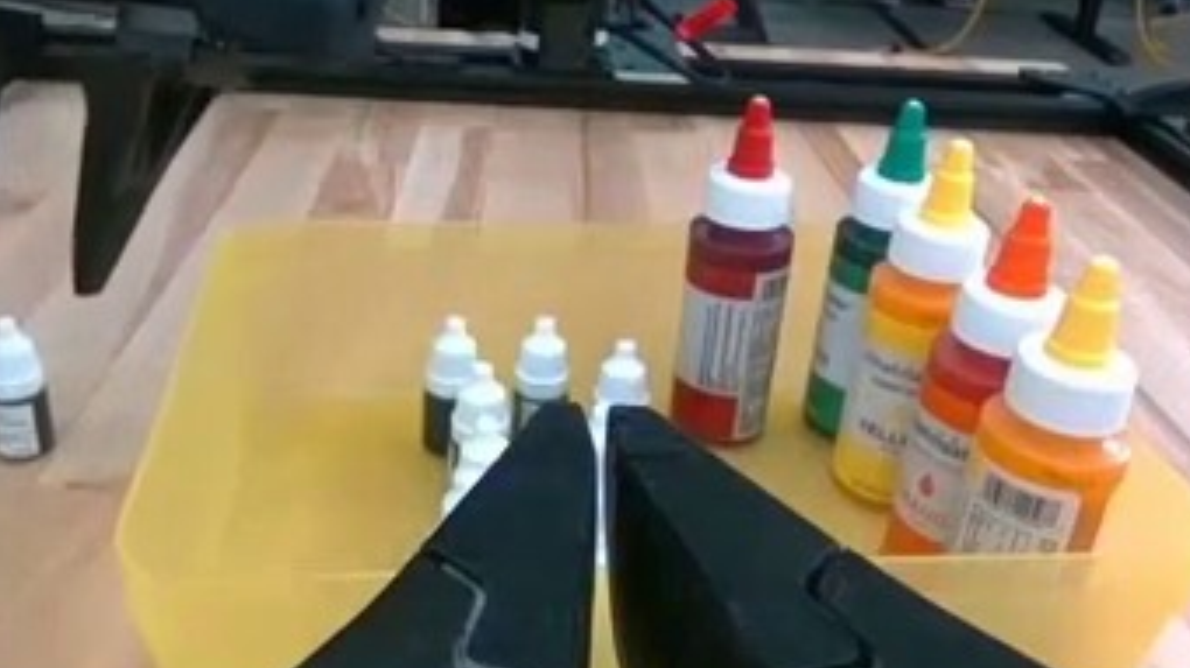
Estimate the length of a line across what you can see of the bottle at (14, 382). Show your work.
True size ≈ 4.8 cm
Opposite edges: (6, 315), (24, 458)
Size in the image = √((24 − 6)² + (458 − 315)²) = 144 px
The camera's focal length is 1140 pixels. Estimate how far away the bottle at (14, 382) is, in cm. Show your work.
Depth = focal length × true size ÷ size in the image = 1140 × 4.8 ÷ 144 = 38.0 cm
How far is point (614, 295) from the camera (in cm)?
40.9
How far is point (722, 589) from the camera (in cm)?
7.2
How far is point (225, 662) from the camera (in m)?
0.24
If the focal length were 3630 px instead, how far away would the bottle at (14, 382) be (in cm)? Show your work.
Depth = focal length × true size ÷ size in the image = 3630 × 4.8 ÷ 144 = 121.0 cm
